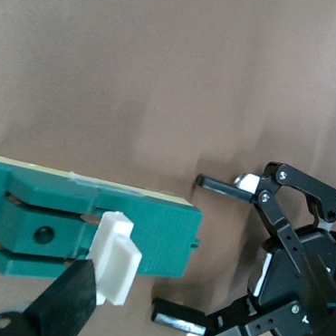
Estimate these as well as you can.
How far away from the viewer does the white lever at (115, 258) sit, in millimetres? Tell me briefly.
The white lever at (115, 258) is at a depth of 143 mm.
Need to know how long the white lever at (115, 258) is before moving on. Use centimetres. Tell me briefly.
Along its longest axis, the white lever at (115, 258) measures 3.8 cm.
